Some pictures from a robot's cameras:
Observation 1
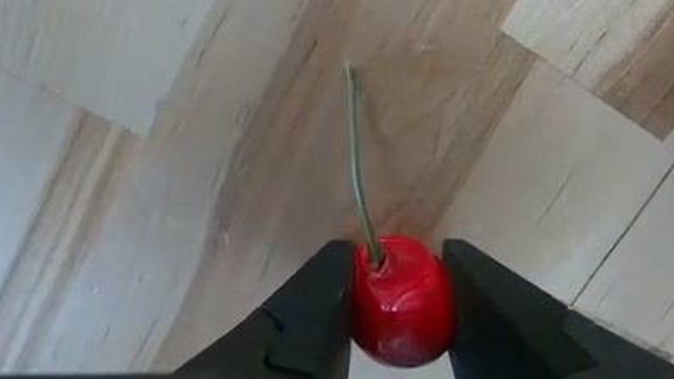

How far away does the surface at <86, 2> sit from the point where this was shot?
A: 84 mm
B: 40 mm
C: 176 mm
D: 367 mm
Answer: A
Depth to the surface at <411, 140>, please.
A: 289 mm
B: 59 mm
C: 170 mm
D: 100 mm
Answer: D
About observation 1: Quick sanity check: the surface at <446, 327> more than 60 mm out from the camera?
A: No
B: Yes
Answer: B
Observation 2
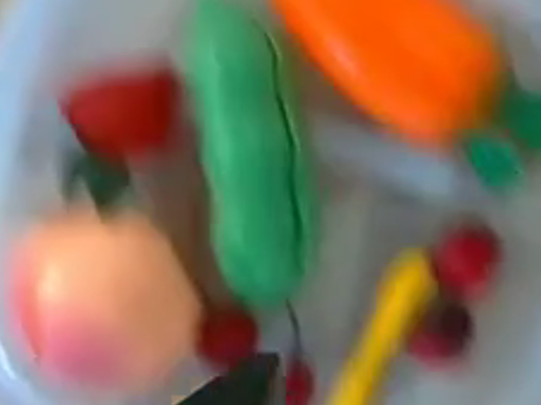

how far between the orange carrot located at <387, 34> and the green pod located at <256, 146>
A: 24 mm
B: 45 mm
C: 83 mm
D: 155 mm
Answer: B
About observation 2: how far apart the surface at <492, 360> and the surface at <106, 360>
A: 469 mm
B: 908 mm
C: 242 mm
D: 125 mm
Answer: D
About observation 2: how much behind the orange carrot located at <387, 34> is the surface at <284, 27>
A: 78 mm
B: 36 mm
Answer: B
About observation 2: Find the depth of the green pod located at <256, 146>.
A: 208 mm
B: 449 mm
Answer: A
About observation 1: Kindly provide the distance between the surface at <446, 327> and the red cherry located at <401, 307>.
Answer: 10 mm.
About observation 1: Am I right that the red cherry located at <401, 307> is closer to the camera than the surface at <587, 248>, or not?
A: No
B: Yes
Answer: B
